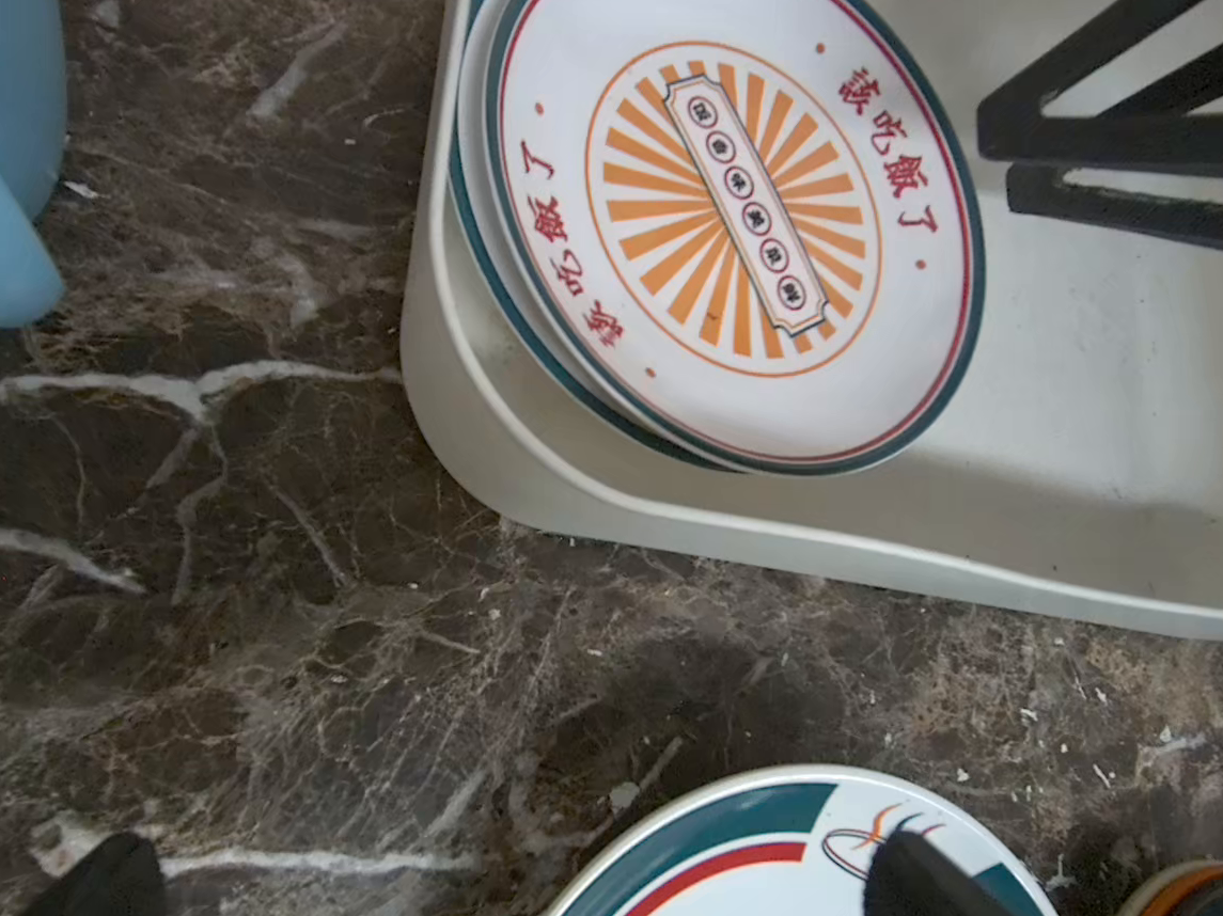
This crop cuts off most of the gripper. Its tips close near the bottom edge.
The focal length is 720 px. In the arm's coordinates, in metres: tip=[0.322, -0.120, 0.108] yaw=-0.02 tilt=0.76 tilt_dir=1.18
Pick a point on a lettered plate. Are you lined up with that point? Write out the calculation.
Lettered plate: pixel (743, 232)
Where the gripper would land, going straight down: (376, 768)
Offset right in the image ≈ 0.104 m
Offset up in the image ≈ 0.146 m
Image right, in the arm's axes = (cos(yaw), sin(yaw)) = (cos(-0.02), sin(-0.02)) = (1.000, -0.020)
Image up, in the arm's axes = (-sin(yaw), cos(yaw)) = (0.020, 1.000)
Move = offset right × image right + offset up × image up = 0.104 × (1.000, -0.020) + 0.146 × (0.020, 1.000) = (0.107, 0.144) m
Target = tip + move = (0.322, -0.120) + (0.107, 0.144) = (0.429, 0.024) m
Distance to move = √(0.107² + 0.144²) = 0.179 m
Lined up (within 0.02 m)? 0.179 ≥ 0.02, so no
